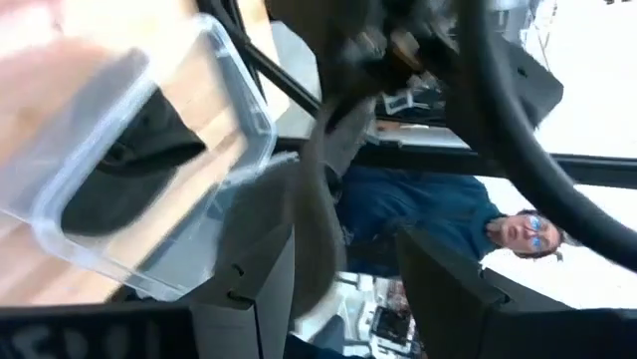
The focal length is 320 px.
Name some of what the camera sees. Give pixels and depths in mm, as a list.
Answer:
- person [518, 235]: 1087 mm

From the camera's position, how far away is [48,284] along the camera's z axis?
1.131 ft

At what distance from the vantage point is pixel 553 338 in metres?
0.04

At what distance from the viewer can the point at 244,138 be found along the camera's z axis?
0.63 meters

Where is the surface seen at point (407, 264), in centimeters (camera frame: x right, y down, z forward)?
(2.5, 2.4, 9.5)

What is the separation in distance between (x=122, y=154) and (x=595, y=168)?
599 millimetres

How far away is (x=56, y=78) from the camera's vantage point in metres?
0.33

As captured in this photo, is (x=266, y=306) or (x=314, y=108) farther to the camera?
(x=314, y=108)

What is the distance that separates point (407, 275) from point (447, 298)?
22 mm

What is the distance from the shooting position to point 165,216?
0.48 metres

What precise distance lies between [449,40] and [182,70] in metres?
0.43

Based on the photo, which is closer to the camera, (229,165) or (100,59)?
(100,59)

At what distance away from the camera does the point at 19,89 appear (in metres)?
0.30

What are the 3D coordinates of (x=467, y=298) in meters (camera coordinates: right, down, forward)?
(0.029, 0.023, 0.065)

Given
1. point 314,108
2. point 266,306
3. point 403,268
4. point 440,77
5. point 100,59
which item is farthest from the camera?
point 314,108

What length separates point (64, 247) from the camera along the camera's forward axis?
226 mm

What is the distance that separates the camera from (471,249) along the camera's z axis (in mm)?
1117

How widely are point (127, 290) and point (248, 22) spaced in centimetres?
48.4
